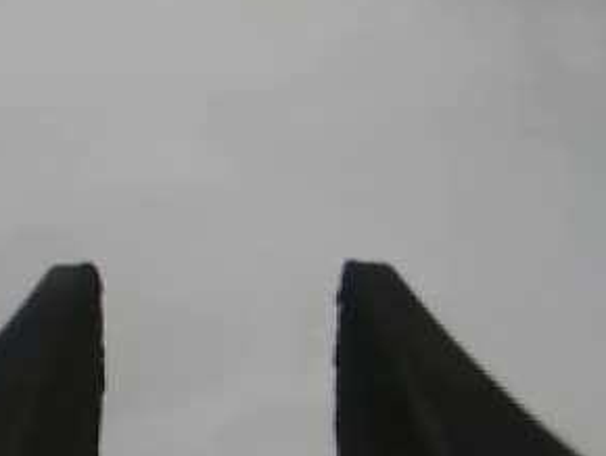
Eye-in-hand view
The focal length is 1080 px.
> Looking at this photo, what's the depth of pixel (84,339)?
roughly 4.2 in
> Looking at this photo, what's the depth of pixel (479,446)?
roughly 3.5 in
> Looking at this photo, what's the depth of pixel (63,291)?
roughly 4.4 in
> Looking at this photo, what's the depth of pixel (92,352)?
roughly 4.4 in
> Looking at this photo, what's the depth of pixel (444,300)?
roughly 14.3 in
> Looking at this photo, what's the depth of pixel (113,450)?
roughly 13.2 in
